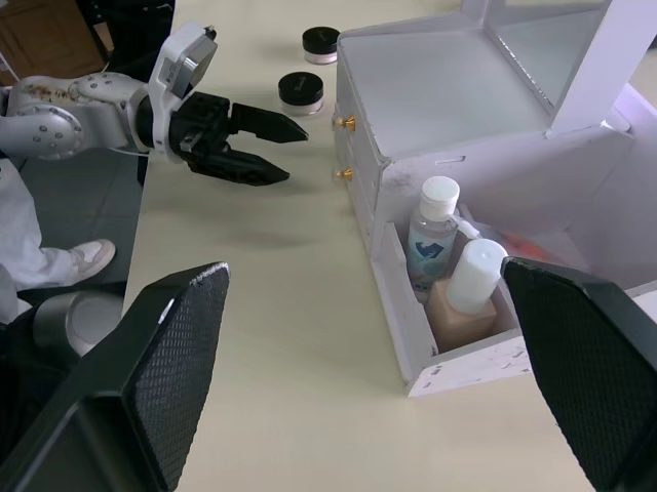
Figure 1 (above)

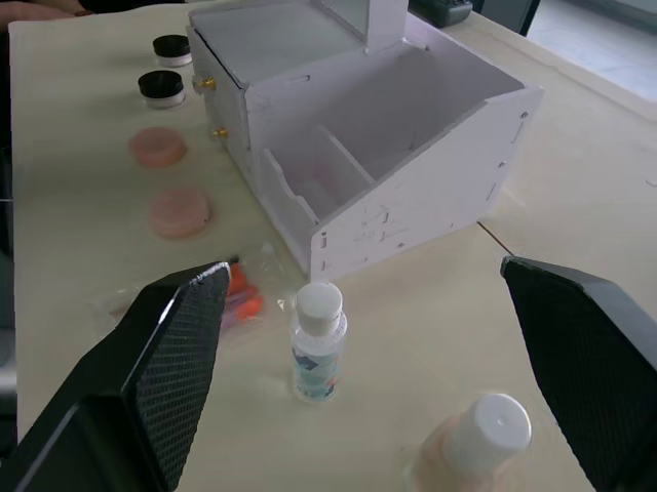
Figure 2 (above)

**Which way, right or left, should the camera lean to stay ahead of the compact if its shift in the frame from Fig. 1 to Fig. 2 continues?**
Left

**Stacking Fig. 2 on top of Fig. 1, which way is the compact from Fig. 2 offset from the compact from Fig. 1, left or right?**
Left

